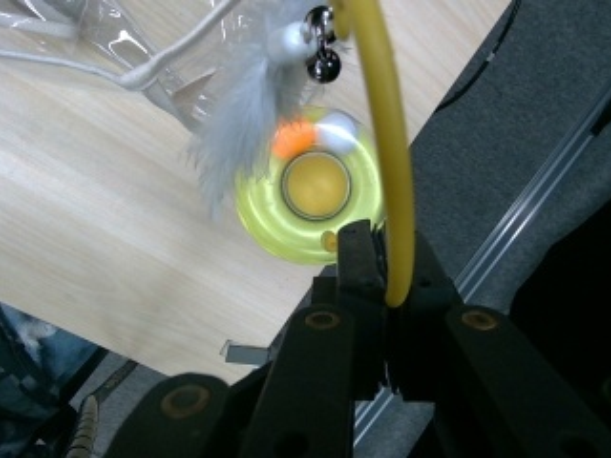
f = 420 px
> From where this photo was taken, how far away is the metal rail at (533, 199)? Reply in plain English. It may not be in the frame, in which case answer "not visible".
Relative to the camera, the metal rail at (533, 199) sits at a depth of 118.4 centimetres.
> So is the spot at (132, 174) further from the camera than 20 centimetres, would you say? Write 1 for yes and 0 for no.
1
